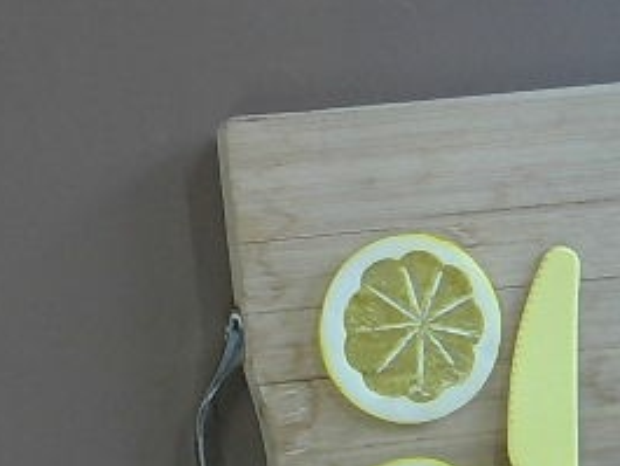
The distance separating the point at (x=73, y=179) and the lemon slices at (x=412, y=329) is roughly 4.7in.
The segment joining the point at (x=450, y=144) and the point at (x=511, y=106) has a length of 1.0in.
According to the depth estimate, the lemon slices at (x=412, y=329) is 14.1in from the camera.
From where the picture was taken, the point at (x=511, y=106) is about 14.8in away.
